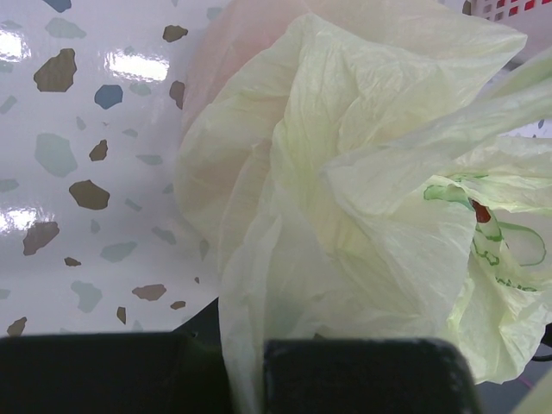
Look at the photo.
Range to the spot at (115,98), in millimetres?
189 millimetres
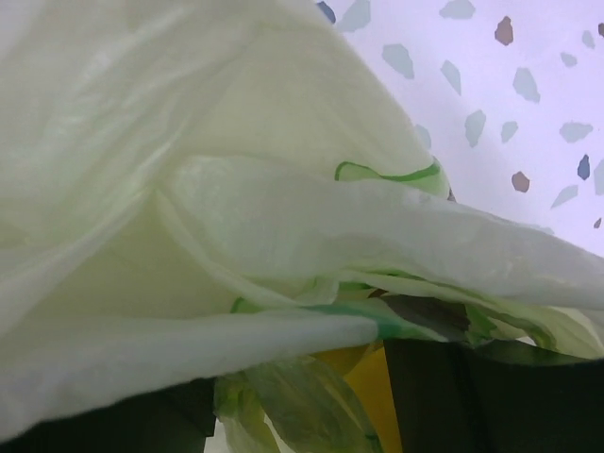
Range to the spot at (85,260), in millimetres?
137 millimetres
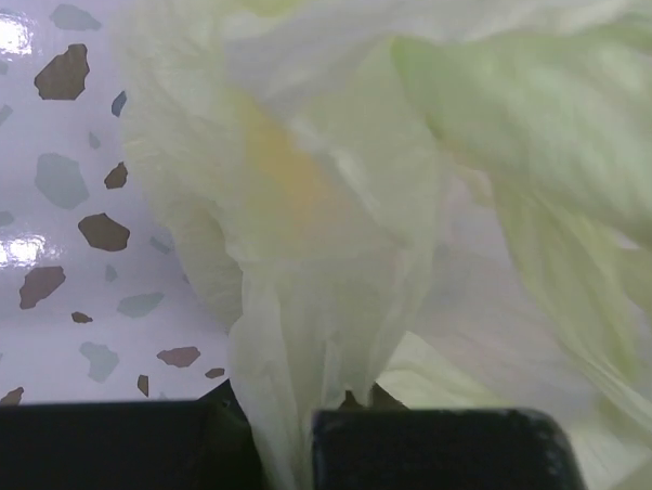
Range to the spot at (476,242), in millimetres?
266 millimetres
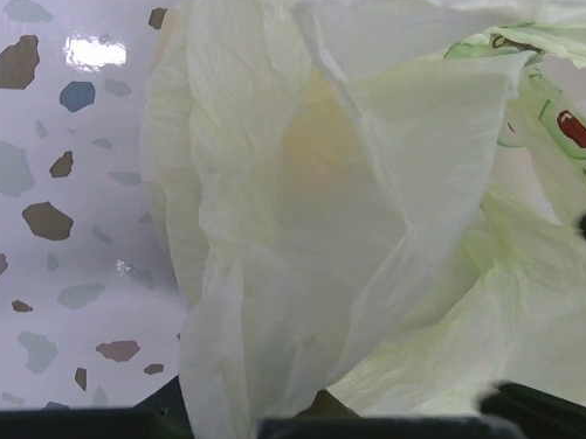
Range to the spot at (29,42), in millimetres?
188 millimetres
